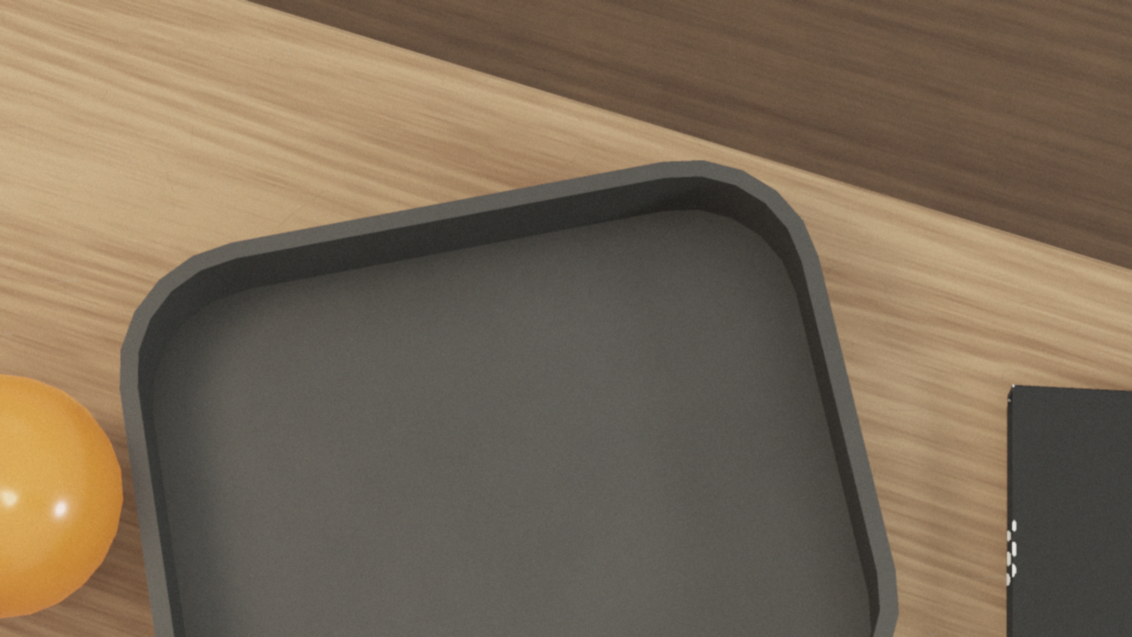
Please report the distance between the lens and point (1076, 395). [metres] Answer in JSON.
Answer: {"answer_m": 0.838}
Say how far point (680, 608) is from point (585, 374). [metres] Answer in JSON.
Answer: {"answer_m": 0.085}
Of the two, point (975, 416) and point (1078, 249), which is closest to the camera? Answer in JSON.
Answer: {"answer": "point (975, 416)"}
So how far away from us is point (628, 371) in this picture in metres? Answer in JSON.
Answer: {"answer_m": 0.855}
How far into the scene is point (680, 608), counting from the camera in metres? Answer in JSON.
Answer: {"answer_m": 0.827}
